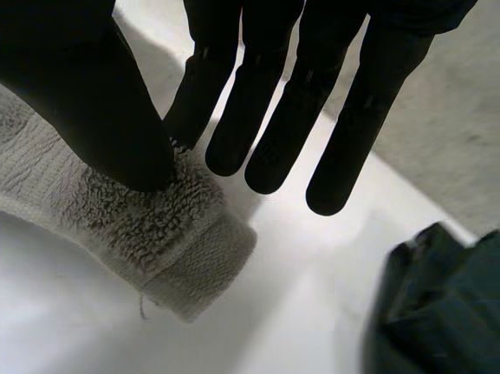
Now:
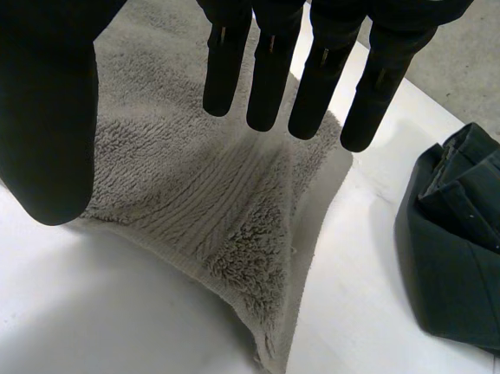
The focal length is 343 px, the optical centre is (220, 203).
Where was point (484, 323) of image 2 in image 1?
out of view
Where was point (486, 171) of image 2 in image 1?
[458, 304]
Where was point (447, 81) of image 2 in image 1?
[417, 163]
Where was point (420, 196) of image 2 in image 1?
[389, 317]
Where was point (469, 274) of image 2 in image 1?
out of view
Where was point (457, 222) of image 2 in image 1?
[429, 359]
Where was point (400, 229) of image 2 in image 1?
[368, 354]
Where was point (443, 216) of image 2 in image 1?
[413, 348]
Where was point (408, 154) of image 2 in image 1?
[378, 251]
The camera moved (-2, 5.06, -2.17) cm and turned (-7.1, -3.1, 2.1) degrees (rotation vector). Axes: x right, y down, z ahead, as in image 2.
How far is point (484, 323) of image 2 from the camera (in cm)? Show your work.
In image 1: out of view, so can't triangulate
Depth ≈ 19.9 cm
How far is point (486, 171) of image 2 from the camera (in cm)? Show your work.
In image 1: (458, 304)
Lens distortion: small
Corrected for the turn = (458, 304) rotated by (7.1, 3.1, -2.1) degrees = (482, 253)
Disparity in y = 253 - 171 = 82 px
Pixels from centre = 253 - 203 = 50 px
Depth = (focal length · move down - pixels from centre · move ahead) / disparity = (343 · 5.06 - 50 · (-2.17)) / 82 = (1735.58 - (-108.5)) / 82 = 1844.08 / 82 = 22.5 cm
